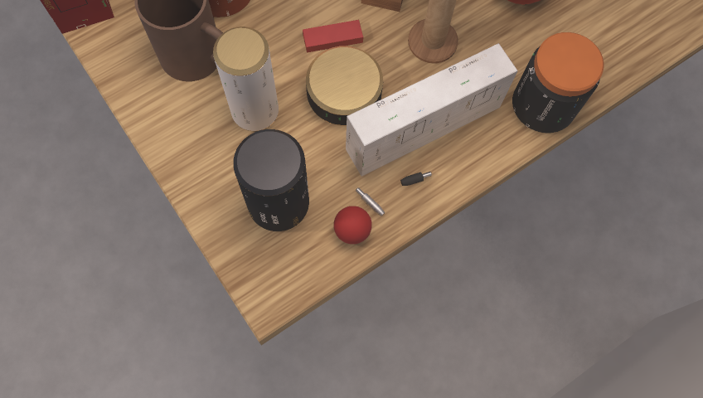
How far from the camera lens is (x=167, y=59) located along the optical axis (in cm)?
77.2

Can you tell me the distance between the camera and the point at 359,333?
1.583 m

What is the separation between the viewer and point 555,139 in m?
0.801

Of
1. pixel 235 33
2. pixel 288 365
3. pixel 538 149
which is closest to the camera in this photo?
pixel 235 33

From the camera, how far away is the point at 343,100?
0.772 metres

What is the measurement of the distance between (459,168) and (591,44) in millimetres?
186

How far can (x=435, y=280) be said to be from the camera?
162.7 cm

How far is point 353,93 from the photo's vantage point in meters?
0.775

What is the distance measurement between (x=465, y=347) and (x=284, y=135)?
104.3 cm

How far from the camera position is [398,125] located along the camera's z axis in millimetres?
708

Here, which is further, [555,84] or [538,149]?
[538,149]

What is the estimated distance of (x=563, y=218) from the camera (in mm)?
1682

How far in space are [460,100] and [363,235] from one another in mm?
168

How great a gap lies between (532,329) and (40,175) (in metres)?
1.193

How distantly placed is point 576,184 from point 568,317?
322 mm

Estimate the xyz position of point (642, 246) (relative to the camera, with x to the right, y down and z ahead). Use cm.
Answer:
(67.6, 11.1, 166.4)

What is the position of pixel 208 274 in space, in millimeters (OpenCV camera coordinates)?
(-323, 172, 1619)

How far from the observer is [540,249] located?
5.435ft

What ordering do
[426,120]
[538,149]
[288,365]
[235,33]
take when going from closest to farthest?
1. [235,33]
2. [426,120]
3. [538,149]
4. [288,365]

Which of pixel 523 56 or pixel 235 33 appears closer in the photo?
pixel 235 33

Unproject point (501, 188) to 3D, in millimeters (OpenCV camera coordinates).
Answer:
(356, -25, 1703)

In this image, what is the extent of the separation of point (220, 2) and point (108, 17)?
139 mm
